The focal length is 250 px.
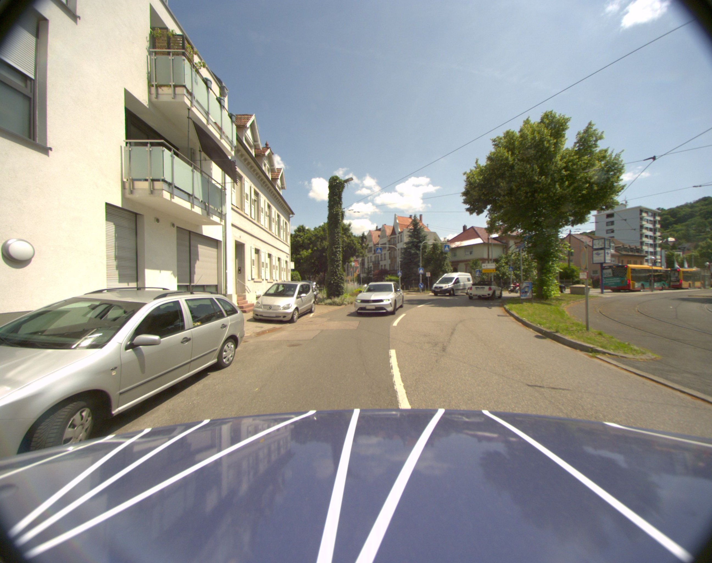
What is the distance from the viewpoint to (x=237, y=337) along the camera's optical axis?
5.03 m

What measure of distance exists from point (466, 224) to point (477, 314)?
40271mm

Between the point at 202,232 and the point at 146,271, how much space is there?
10.2 ft

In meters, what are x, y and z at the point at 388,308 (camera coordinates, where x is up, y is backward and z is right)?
(-1.05, -10.94, 1.36)

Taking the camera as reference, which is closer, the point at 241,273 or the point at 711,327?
the point at 711,327

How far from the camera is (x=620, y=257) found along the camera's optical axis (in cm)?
5901

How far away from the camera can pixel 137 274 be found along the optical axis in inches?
268

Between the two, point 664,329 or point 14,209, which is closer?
point 14,209

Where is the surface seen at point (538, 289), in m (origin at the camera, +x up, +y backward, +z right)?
(-0.31, -16.10, 11.64)

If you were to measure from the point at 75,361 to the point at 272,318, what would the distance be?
6892mm

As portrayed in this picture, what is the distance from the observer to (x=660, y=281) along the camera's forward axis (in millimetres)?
31443

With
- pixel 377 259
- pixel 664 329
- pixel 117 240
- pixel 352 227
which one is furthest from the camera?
pixel 377 259

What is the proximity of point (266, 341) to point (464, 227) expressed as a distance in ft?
153

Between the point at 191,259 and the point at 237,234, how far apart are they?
148 inches

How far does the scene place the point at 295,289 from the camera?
11.4 m

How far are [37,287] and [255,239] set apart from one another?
11005 mm

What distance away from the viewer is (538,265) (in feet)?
52.2

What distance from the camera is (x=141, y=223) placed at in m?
6.80

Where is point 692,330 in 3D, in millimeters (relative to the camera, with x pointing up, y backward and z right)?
(-1448, -7867, 10532)

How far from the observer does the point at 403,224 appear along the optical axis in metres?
65.1

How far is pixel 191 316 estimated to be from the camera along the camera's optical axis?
4.19m

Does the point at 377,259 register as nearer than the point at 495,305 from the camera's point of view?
No

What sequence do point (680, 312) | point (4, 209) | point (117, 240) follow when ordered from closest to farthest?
point (4, 209)
point (117, 240)
point (680, 312)
